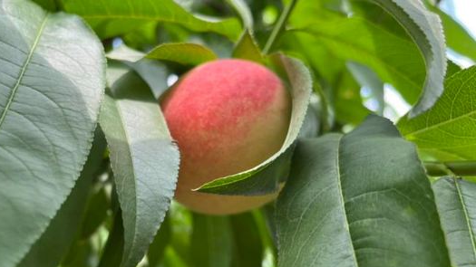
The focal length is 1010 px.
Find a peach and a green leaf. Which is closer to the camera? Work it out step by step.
Peach: at (226, 128), depth: about 45.1 cm
Green leaf: at (138, 160), depth: about 39.0 cm
Depths: 39.0 < 45.1
Closer: green leaf
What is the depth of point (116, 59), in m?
0.46
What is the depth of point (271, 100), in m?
0.46
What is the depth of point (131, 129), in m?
0.41
